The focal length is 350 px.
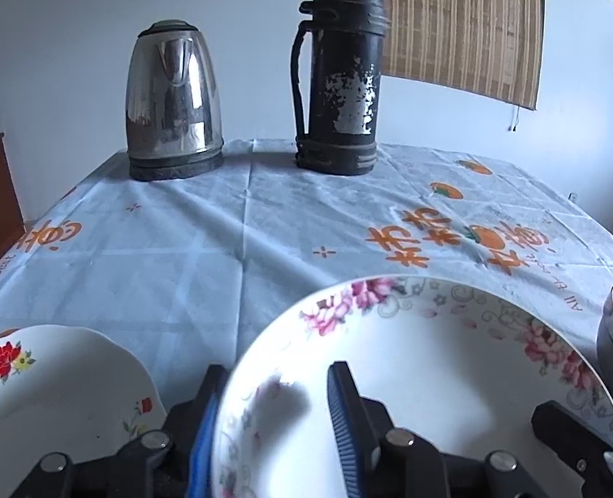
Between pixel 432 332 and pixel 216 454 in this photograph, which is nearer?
pixel 216 454

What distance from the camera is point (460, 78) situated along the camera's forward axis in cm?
165.0

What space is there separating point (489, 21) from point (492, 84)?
39.0 centimetres

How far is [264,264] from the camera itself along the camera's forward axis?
30.2 cm

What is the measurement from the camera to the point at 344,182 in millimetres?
491

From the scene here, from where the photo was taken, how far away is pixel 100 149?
1.678 meters

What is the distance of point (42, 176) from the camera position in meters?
1.697

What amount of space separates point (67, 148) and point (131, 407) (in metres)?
2.095

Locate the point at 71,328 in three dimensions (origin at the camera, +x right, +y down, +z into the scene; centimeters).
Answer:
(-14.5, 4.7, 17.6)

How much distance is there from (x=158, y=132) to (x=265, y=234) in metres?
0.264

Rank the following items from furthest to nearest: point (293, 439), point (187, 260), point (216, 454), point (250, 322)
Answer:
point (187, 260) > point (250, 322) > point (293, 439) > point (216, 454)

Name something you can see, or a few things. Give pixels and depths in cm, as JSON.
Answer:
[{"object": "tablecloth", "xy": [204, 248], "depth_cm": 32.1}, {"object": "pink-flower bowl", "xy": [431, 407], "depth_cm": 14.0}]

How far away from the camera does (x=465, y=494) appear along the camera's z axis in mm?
58

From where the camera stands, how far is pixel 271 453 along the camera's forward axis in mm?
109

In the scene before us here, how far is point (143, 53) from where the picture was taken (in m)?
0.408

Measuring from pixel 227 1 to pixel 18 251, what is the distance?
5.298 ft

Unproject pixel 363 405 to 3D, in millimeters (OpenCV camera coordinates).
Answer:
(17, 44, 90)
